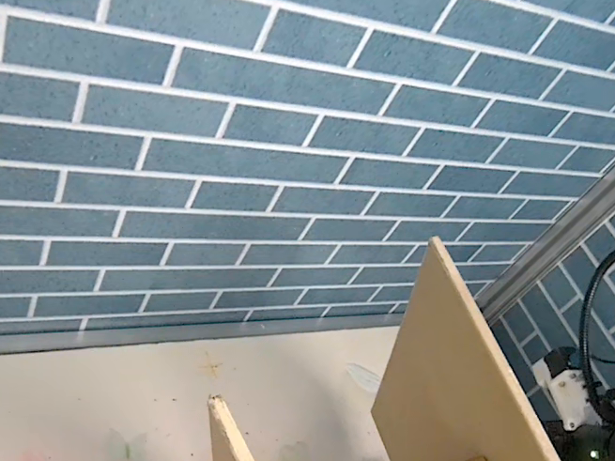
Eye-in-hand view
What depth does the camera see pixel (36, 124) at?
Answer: Approx. 46.7 cm
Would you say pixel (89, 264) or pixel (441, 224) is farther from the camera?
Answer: Pixel (441, 224)
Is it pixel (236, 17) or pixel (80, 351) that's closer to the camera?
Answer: Pixel (236, 17)
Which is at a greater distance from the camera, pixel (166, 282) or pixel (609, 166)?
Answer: Pixel (609, 166)
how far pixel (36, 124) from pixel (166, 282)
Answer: Approx. 25.9 cm
